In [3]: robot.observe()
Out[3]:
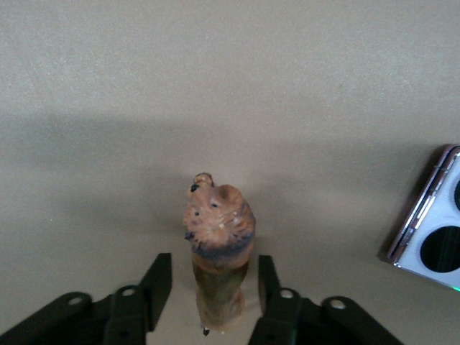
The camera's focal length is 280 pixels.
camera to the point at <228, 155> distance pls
17.7 cm

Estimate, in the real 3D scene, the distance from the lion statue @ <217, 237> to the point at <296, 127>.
9.4 cm

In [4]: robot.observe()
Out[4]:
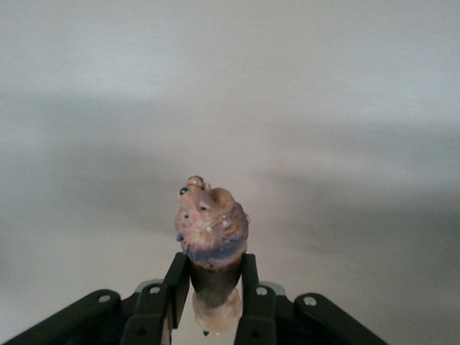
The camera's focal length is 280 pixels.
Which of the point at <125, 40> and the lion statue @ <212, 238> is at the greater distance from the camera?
the point at <125, 40>

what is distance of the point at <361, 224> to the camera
29.1 cm

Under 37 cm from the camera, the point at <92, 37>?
yes

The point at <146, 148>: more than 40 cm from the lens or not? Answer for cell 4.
no

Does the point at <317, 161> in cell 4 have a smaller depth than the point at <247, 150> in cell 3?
no

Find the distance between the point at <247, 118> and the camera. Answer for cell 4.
27.3 cm

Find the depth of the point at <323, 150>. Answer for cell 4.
27.5 cm

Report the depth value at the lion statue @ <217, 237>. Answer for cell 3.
11.1 cm

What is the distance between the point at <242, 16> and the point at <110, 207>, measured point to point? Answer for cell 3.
14.6 cm

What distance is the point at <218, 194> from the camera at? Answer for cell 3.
11.9 cm

